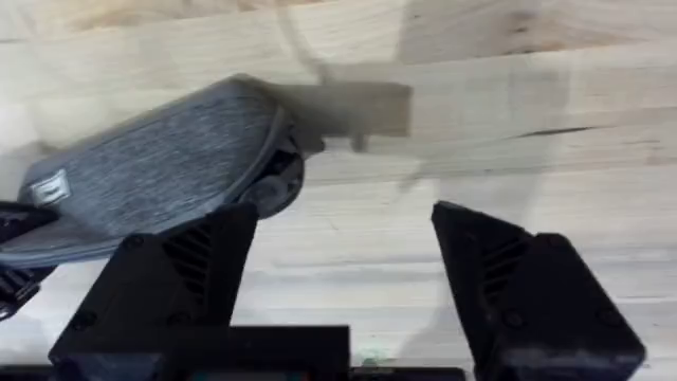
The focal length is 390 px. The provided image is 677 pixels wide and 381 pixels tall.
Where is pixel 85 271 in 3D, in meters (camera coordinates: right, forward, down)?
(-0.266, 0.398, 0.089)

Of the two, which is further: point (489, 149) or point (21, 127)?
point (21, 127)

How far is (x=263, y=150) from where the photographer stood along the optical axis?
0.768 feet

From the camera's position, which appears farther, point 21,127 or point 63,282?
point 63,282

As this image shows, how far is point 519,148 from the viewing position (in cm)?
28.7

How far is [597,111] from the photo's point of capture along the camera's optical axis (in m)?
0.268

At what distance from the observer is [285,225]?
345 mm

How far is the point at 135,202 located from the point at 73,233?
0.177 feet

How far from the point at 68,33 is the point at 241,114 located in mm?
146

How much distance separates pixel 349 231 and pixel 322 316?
0.387ft

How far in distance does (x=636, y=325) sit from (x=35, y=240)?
507 millimetres

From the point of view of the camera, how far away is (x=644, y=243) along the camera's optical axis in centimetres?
32.0

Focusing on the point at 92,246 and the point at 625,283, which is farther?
the point at 625,283

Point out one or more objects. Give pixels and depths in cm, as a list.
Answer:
- bag (159, 191): 24.1 cm

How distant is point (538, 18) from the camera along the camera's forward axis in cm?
24.1

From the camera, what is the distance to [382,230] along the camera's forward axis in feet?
1.107

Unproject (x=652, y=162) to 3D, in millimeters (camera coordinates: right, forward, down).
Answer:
(227, 284, -17)

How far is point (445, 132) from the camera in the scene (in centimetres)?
28.6
